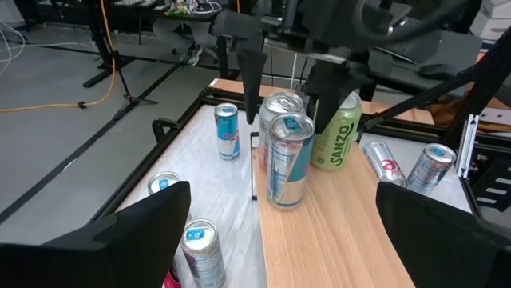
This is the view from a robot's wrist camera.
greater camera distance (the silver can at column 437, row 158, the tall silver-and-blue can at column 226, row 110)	the tall silver-and-blue can
